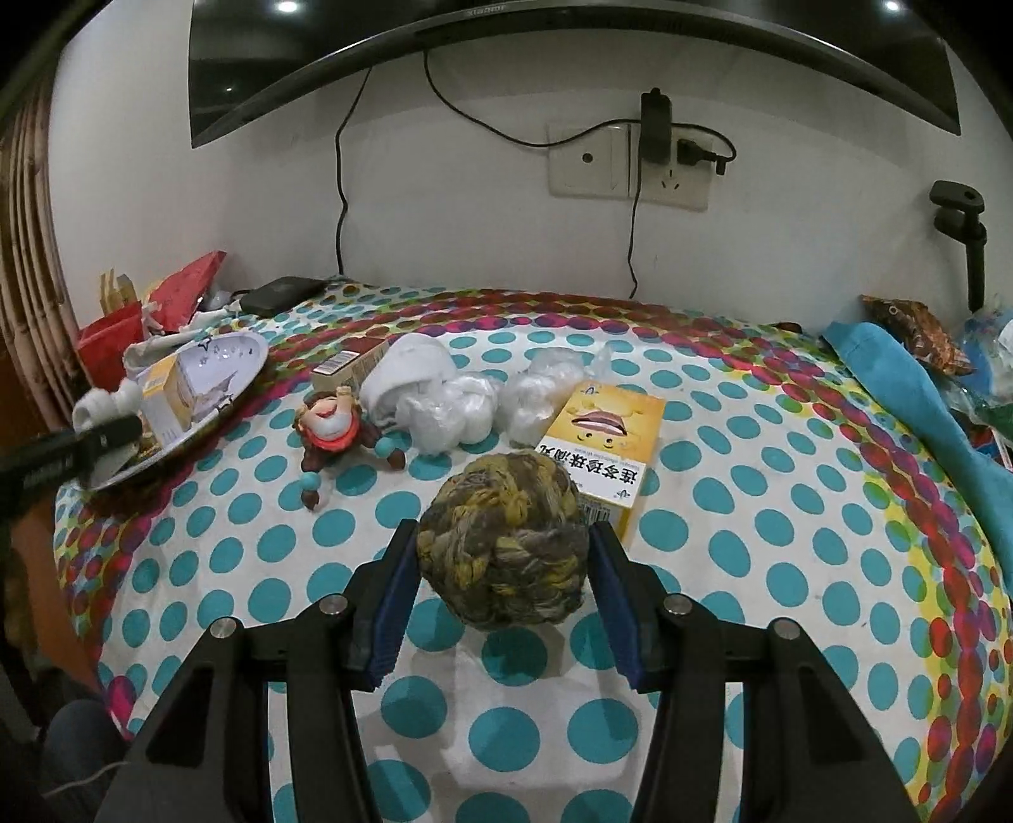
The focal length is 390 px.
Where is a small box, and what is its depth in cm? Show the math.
Pixel: (603, 435)
Endpoints: (545, 435), (645, 471)
Apparent span = √((645 - 545)² + (471 - 435)²) = 106 px
Physical span ≈ 4.9 cm
Depth = focal length · physical span / apparent span = 390 · 4.9 / 106 = 18.0 cm
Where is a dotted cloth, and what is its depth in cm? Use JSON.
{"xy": [768, 513], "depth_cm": 16.9}
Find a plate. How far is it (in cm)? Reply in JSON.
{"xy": [237, 355], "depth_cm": 35.1}
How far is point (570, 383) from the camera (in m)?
0.220
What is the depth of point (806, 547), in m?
0.148
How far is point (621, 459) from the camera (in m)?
0.168
